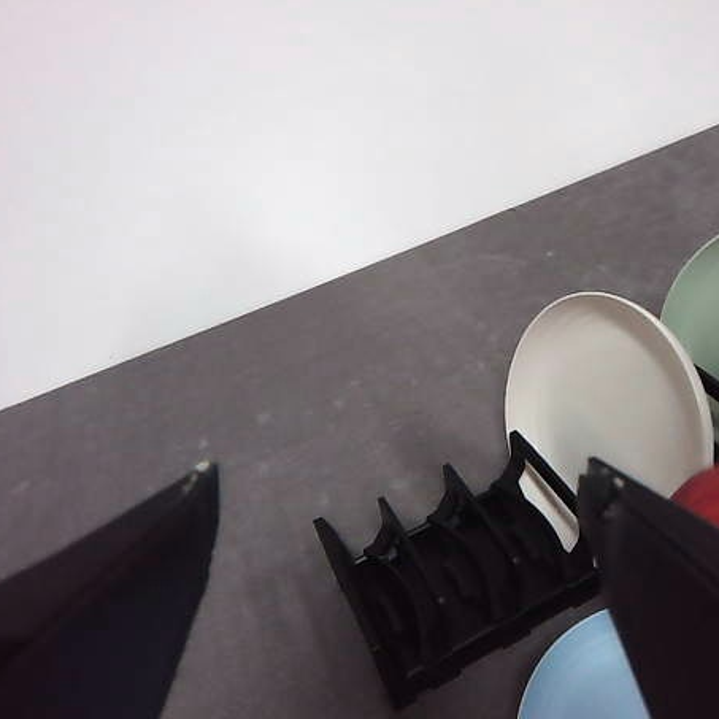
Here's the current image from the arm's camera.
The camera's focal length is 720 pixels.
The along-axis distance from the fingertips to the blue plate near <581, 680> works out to 253 millimeters.
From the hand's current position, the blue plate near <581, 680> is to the right.
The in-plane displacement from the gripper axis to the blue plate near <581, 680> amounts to 119 millimeters to the right and 306 millimeters down.
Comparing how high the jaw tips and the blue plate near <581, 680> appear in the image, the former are higher.
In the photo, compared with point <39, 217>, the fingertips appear lower.
